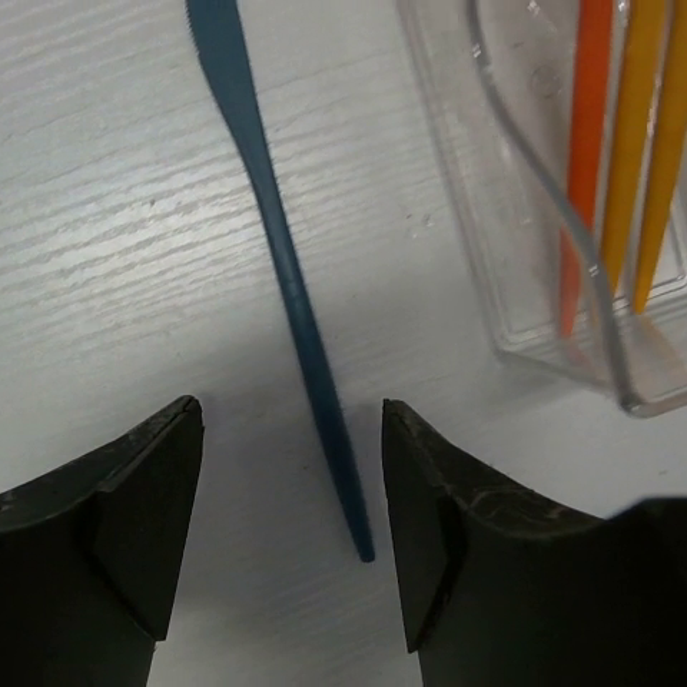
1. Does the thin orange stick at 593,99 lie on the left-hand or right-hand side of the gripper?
Right
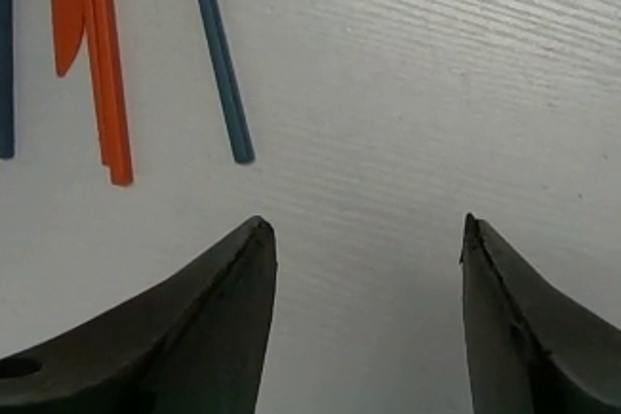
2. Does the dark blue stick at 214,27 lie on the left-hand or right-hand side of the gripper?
Left
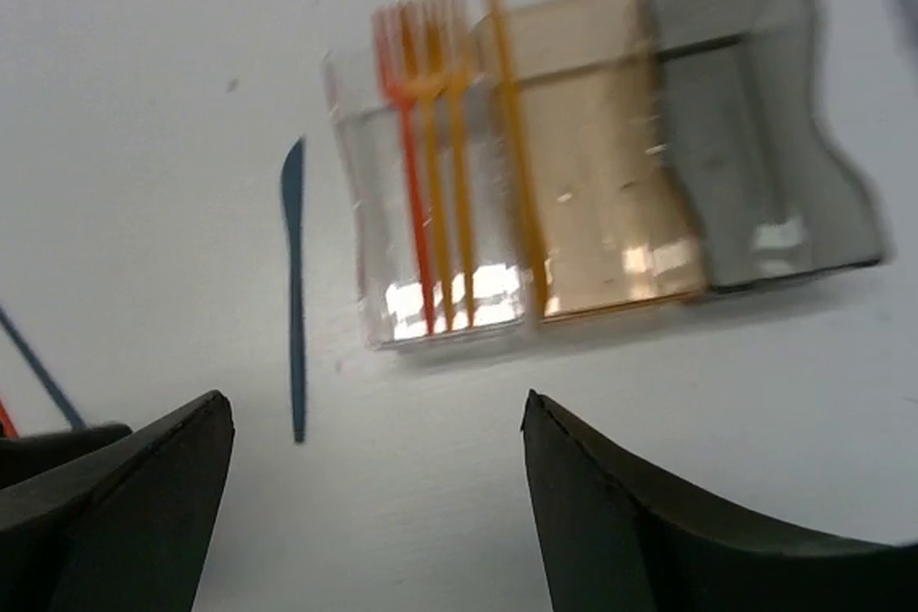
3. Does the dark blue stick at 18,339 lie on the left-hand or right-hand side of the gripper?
Left
